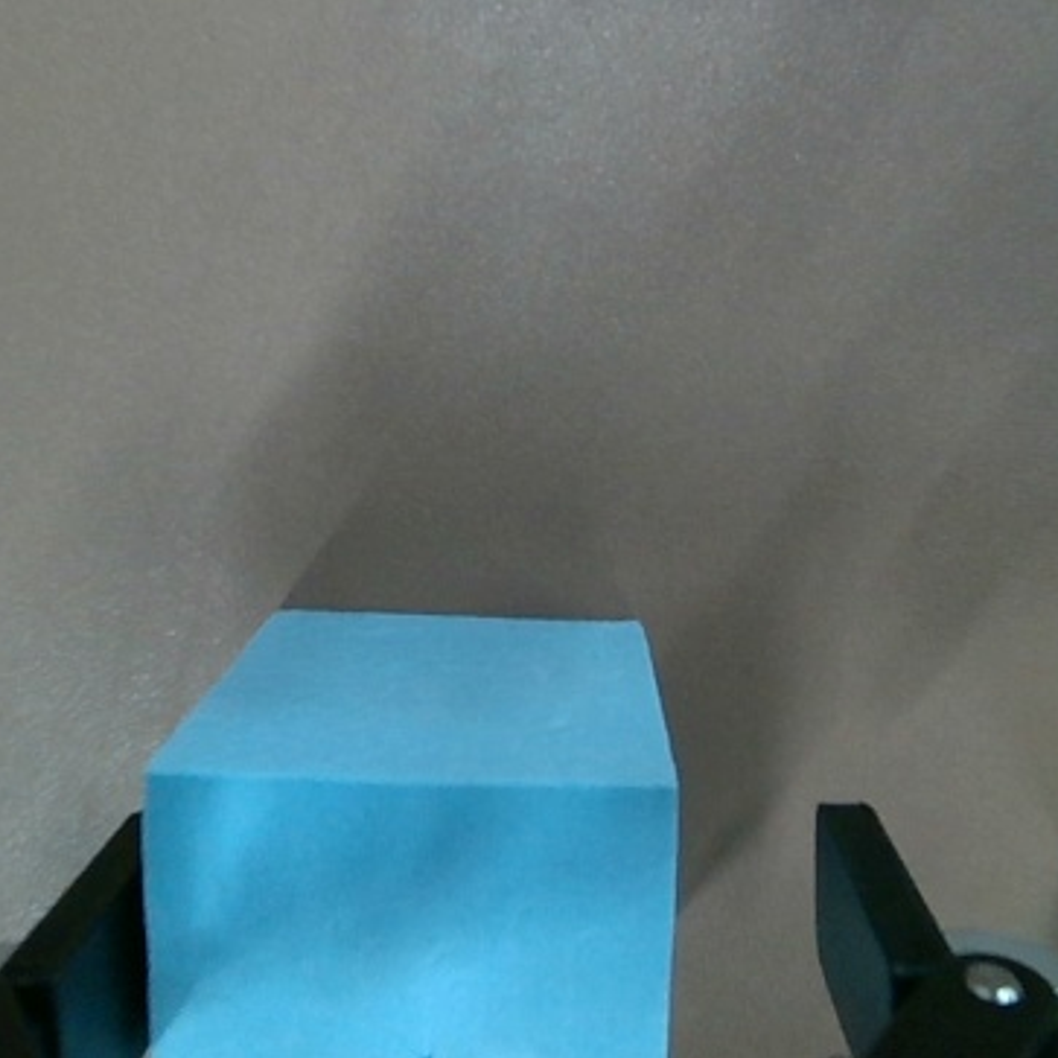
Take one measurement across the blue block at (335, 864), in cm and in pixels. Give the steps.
Actual size ~ 5.7 cm
Edges: (147, 864), (674, 864)
Size in pixels = 674 - 147 = 527 px
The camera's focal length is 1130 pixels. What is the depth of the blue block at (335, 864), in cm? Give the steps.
Depth = focal length * actual size / size in pixels = 1130 * 5.7 / 527 = 12.2 cm
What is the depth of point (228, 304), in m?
0.172
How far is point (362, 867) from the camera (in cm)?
12.1
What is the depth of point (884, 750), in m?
0.184
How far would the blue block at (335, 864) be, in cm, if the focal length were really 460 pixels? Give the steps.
Depth = focal length * actual size / size in pixels = 460 * 5.7 / 527 = 5.0 cm
